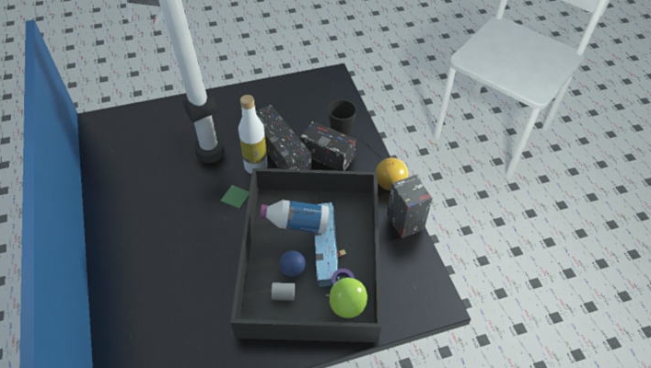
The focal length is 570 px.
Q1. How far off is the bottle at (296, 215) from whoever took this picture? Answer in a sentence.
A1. The bottle at (296, 215) lies at roughly 4.1 feet from the camera.

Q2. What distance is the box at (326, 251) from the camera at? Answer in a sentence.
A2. Looking through the camera, the box at (326, 251) is about 4.2 feet away.

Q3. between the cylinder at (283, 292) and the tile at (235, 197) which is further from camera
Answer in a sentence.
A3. Of the cylinder at (283, 292) and the tile at (235, 197), the more remote from the camera is the tile.

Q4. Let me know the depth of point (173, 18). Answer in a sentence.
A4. The depth of point (173, 18) is 3.9 feet.

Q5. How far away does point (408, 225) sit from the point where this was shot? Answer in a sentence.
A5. Measured from the camera, point (408, 225) is 4.3 feet away.

